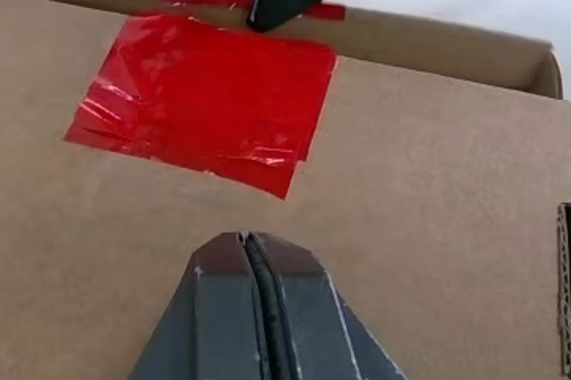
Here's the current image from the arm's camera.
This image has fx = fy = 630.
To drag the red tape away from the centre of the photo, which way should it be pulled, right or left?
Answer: left
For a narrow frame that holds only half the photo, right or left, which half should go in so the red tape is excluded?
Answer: right
